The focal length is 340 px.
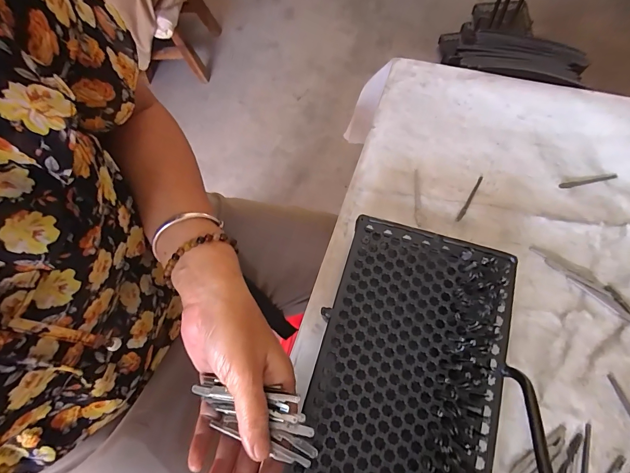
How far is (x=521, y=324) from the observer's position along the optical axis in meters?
0.35

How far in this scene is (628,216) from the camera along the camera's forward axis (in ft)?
1.24

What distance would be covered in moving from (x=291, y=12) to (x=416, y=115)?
3.657ft

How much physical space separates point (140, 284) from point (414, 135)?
0.35 metres

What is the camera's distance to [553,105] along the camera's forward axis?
43.0 centimetres

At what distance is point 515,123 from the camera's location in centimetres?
42.7

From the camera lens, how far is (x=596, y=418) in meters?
0.32

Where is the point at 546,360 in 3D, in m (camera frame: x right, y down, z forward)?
(0.222, 0.118, 0.334)

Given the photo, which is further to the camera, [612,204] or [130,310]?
[612,204]

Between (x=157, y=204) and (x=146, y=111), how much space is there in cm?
9.0

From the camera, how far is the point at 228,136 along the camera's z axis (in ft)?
4.12

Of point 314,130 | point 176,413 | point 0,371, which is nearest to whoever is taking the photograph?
point 0,371

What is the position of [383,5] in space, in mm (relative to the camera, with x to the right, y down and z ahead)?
(270, -911, 1342)

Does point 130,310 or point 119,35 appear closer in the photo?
point 119,35

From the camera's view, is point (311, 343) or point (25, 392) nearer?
point (25, 392)

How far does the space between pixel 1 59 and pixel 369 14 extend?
148.6 cm

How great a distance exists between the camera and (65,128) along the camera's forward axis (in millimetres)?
172

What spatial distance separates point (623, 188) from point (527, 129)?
12.1 cm

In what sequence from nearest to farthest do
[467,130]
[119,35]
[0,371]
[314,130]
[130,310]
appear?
[0,371] → [119,35] → [130,310] → [467,130] → [314,130]

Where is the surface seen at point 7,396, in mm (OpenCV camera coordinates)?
(-192, 100, 215)

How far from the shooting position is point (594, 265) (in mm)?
363

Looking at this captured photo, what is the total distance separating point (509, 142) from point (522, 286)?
0.576ft

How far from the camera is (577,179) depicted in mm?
397
